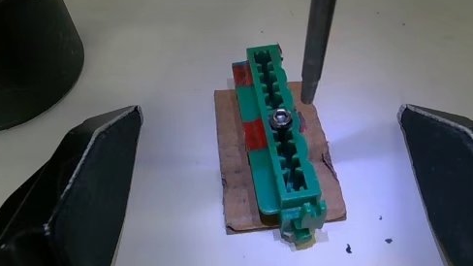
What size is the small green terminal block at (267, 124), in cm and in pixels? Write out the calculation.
Physical size ≈ 5.0 cm
Edge pixels: (246, 50), (302, 242)
Apparent size = sqrt((302 - 246)^2 + (242 - 50)^2) = 200 px
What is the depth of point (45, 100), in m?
0.105
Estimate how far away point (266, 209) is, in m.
0.080
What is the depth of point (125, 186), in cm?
9.0
